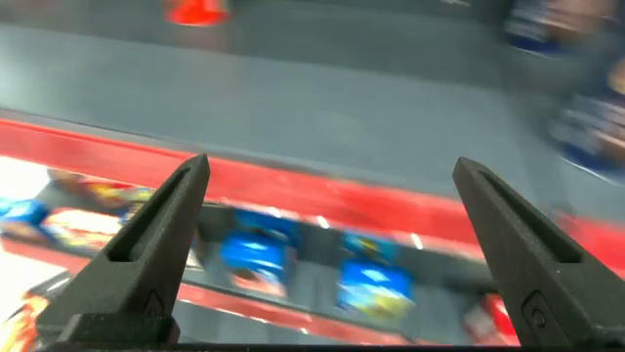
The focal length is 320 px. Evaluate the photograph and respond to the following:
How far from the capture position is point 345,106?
0.325 metres

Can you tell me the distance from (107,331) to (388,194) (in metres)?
0.238

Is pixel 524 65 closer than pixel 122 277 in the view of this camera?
No

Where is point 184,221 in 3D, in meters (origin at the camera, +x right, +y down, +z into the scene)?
(-0.039, 0.014, 0.097)

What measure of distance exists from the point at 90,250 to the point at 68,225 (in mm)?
70

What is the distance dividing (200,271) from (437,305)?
43.9 centimetres

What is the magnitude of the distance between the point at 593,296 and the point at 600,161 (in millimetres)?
288

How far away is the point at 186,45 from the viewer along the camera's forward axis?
37.7cm

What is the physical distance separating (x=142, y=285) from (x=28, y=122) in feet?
1.081

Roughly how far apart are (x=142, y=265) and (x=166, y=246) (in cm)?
1.1

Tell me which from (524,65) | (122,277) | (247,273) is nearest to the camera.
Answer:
(122,277)

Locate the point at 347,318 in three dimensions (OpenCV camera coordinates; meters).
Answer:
(0.061, 0.255, 0.569)

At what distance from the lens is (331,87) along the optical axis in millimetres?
341

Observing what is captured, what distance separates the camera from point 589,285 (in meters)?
0.071

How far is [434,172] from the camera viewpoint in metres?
0.277

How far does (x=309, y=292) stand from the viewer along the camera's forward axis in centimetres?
58.9

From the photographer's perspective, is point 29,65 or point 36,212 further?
point 36,212

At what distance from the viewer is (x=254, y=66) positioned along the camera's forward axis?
360 mm

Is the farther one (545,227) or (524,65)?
(524,65)

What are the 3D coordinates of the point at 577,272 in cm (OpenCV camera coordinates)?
(6.1, 2.3, 7.4)

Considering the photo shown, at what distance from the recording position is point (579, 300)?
67 mm

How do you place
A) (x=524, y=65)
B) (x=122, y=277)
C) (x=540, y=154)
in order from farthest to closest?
1. (x=524, y=65)
2. (x=540, y=154)
3. (x=122, y=277)

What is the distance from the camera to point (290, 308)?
1.900 feet
